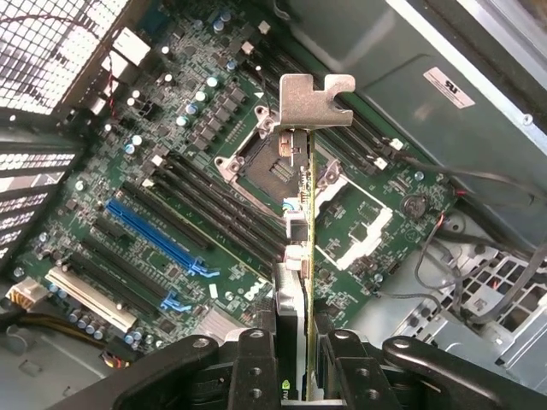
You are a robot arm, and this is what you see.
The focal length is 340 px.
- depth margin the spot at 439,258 over the spot at 271,55: 57 mm
- measured depth of the spot at 46,226: 297 mm
- the spot at 38,49 camera distance: 286 mm
